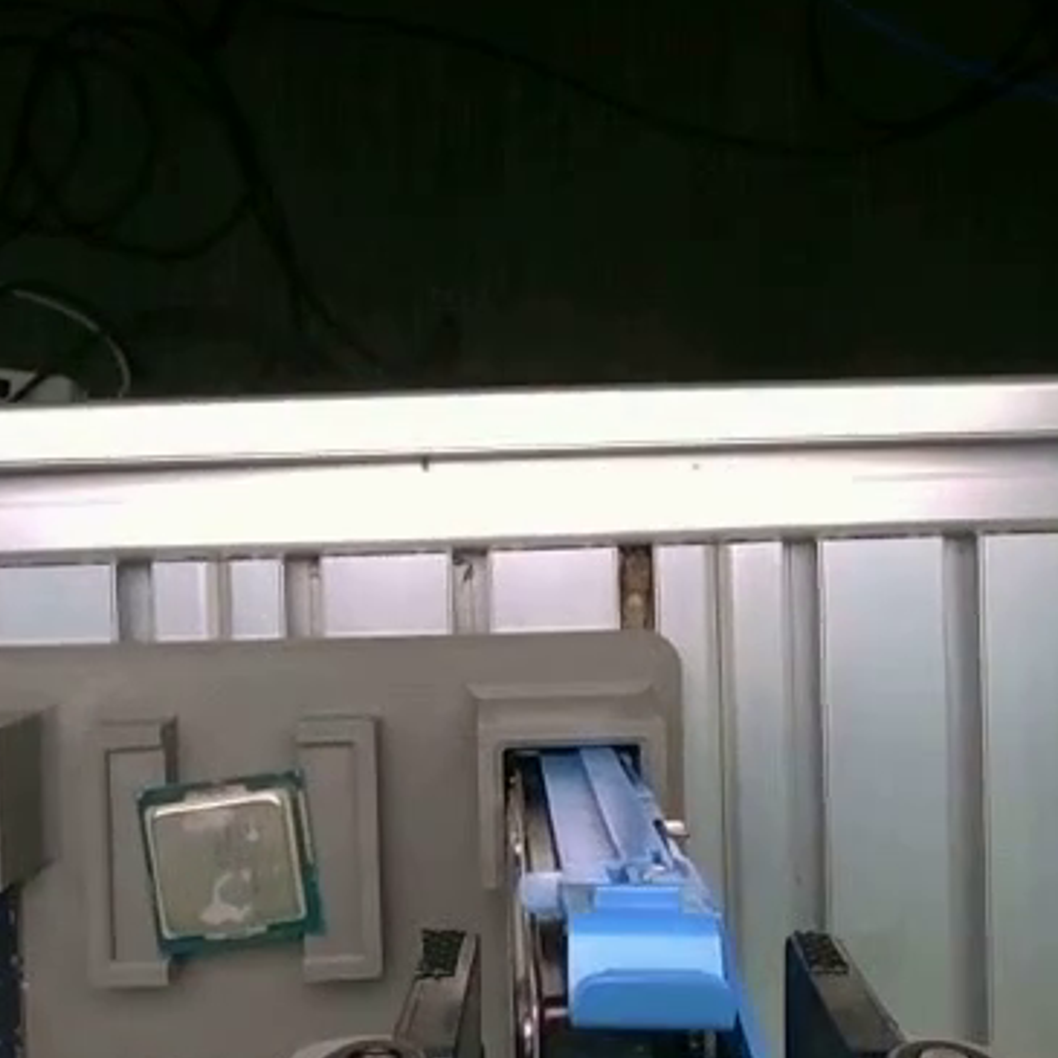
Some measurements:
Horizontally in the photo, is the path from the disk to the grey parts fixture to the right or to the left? left
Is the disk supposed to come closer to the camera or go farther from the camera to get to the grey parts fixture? farther
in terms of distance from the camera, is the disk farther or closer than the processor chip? closer
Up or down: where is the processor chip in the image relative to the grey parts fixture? down
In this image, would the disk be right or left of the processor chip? right
